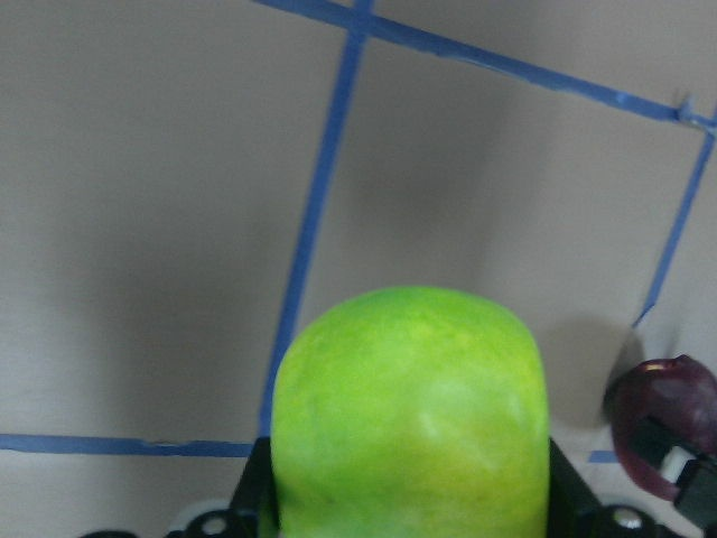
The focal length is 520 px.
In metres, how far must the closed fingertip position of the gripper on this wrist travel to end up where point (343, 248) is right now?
0.14

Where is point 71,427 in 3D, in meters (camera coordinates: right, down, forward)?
(-0.149, 0.080, 0.266)

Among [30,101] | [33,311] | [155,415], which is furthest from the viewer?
[155,415]

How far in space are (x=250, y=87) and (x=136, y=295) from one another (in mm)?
116

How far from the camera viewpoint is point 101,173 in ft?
0.78

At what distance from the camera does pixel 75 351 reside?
0.843 ft

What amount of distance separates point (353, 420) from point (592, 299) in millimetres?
250

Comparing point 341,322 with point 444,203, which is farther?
point 444,203

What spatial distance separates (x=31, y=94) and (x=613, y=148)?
0.31m

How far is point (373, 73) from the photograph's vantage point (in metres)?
0.26

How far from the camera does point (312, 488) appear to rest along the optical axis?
0.14 m

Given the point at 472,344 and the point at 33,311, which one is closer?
the point at 472,344

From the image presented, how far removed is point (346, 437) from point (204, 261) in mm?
153

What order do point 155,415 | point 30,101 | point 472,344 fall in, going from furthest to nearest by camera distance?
point 155,415
point 30,101
point 472,344

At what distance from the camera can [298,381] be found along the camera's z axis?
5.72 inches

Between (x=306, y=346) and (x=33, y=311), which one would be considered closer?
(x=306, y=346)

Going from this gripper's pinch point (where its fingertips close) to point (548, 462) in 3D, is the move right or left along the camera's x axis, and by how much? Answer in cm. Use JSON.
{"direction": "right", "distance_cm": 3.5}

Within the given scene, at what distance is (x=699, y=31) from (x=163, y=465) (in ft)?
1.31

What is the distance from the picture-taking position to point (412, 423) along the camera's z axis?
0.14m

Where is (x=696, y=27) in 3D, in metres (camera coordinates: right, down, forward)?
(0.199, -0.145, 0.306)

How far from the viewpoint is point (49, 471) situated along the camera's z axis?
26.9cm

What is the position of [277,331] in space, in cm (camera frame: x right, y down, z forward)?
(-4.6, 3.3, 28.3)

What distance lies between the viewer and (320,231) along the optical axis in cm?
27.5

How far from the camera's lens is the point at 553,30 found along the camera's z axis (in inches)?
11.08

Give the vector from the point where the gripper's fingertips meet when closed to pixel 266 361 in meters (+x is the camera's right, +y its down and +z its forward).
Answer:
(-0.065, -0.008, 0.126)

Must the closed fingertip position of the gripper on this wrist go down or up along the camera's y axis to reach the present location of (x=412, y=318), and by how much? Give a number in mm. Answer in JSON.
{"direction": "up", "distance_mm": 44}

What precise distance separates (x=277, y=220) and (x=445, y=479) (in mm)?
166
